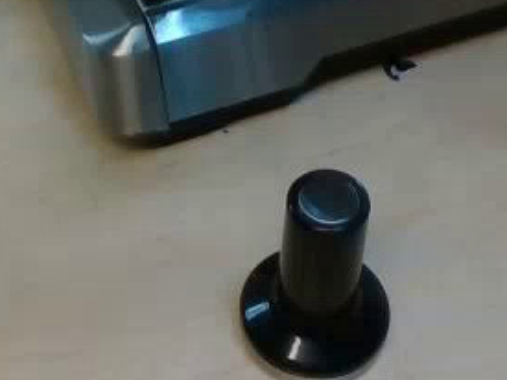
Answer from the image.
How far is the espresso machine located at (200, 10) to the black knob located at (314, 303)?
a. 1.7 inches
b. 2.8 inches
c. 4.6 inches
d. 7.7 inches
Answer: c
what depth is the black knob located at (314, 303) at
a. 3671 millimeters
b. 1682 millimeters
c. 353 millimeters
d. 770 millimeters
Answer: c
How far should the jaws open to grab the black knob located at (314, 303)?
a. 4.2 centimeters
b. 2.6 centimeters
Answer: a
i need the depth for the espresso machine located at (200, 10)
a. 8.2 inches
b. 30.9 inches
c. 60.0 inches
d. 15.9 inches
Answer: d
